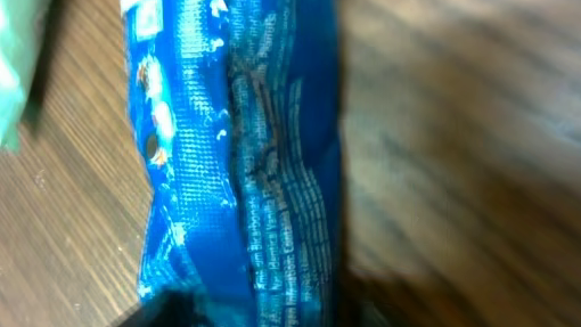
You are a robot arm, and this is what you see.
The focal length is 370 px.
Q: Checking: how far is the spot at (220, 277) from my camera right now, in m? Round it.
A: Maybe 0.07 m.
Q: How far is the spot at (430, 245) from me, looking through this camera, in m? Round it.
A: The camera is 0.09 m from the spot at (430, 245).
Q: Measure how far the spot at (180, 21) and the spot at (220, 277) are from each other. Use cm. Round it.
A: Straight line: 5 cm.
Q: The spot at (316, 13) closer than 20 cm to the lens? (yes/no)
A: Yes
